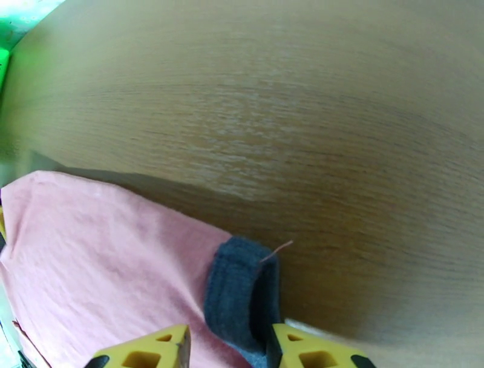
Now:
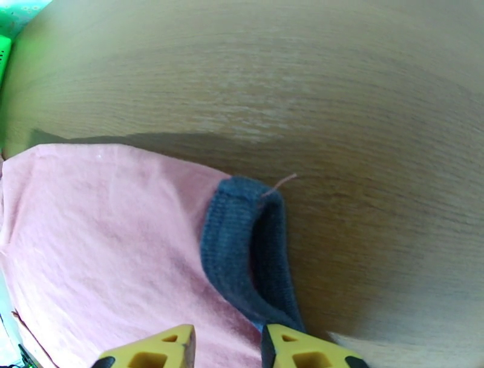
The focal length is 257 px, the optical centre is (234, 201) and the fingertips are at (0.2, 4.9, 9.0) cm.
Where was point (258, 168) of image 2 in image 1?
[254, 220]
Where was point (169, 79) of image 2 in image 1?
[167, 120]
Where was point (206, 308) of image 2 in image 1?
[203, 345]
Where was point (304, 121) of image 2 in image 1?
[300, 175]
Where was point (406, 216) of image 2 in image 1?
[395, 266]
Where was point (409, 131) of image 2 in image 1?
[404, 185]
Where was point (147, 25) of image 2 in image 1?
[144, 56]
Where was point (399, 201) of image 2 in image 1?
[389, 253]
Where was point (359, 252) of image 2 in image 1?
[347, 298]
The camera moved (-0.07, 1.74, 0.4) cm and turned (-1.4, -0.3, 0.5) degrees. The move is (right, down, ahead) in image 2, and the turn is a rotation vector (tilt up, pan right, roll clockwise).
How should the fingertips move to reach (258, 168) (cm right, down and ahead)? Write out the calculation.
Match in image 1: (254, 220)
Lens distortion: small
With the camera's turn undone = (254, 220) rotated by (1.4, 0.3, -0.5) degrees = (255, 214)
Disparity in y = 214 − 168 = 46 px
Pixels from centre = 214 − 201 = 13 px
Depth = (focal length × move down − pixels from centre × move ahead) / disparity = (257 × 1.74 − 13 × 0.4) / 46 = (447.18 − 5.2) / 46 = 441.98 / 46 = 9.6 cm
Right of the camera = (x − centre x) × depth / focal length = (258 − 234) × 9.6 / 257 = 0.9 cm
Down from the camera = (y − centre y) × depth / focal length = (168 − 201) × 9.6 / 257 = -1.2 cm
From the fingertips = (right, down, depth) − fingertips = (0.9, -1.2, 9.6) − (0.2, 4.9, 9.0) = (0.7, -6.1, 0.6) cm
Between the fingers? no
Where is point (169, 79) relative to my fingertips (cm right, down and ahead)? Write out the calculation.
Match in image 1: (167, 120)
Lens distortion: too large to triangulate
Estimated depth ≈ 10.7 cm
Right of the camera ≈ -3.1 cm
Down from the camera ≈ -5.7 cm
From the fingertips = (right, down, depth) − fingertips = (-3.1, -5.7, 10.7) − (0.2, 4.9, 9.0) = (-3.3, -10.6, 1.7) cm
Between the fingers? no
